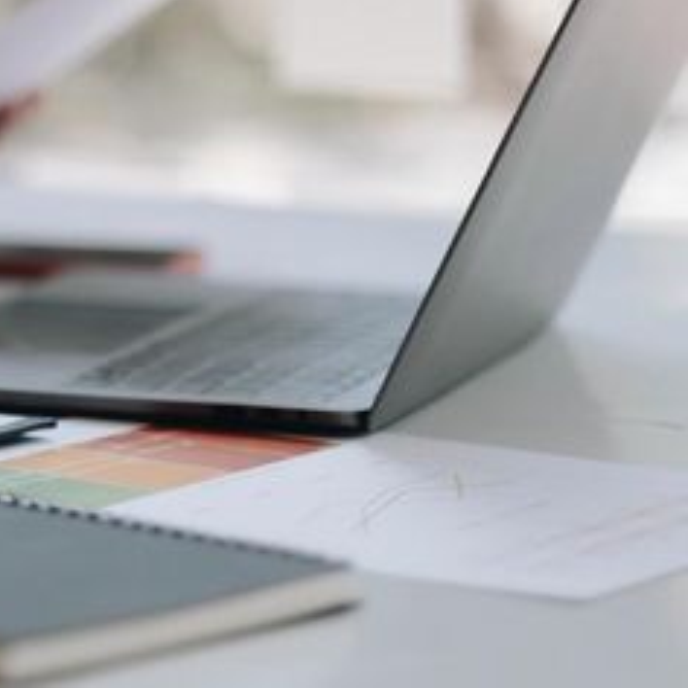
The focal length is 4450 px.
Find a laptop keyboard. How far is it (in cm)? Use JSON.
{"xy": [269, 351], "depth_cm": 148.4}
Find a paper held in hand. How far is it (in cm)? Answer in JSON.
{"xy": [97, 1], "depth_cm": 164.5}
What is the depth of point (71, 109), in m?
2.24
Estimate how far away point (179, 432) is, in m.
1.38
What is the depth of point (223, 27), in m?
2.17
